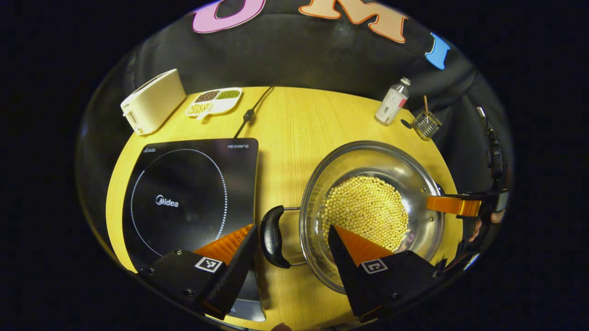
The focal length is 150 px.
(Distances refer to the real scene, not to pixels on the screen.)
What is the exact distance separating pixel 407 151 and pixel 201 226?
0.484 m

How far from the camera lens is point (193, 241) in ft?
0.412

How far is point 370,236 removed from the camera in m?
0.187

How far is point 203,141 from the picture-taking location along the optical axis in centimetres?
20.9

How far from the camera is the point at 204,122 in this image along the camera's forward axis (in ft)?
0.982

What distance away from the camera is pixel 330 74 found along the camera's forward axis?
371 mm

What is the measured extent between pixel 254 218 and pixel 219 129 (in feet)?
0.790

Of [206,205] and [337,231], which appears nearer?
[337,231]

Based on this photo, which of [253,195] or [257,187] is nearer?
[253,195]

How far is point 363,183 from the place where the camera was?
230 mm

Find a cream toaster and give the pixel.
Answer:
[151,101]

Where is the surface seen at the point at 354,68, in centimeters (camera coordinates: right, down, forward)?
(19.1, -36.3, 33.9)

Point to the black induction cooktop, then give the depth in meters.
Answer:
(183,193), 0.157 meters

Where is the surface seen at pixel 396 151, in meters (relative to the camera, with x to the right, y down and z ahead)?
(0.168, -0.032, 0.198)

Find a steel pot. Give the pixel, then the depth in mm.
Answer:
(411, 171), 198 mm

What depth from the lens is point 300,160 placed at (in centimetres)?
26.6

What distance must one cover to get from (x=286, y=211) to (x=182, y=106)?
471 mm

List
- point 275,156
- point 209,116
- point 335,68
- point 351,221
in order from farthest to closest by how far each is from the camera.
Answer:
point 335,68, point 209,116, point 275,156, point 351,221

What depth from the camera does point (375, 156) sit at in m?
0.212

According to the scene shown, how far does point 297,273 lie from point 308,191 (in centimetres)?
14.0
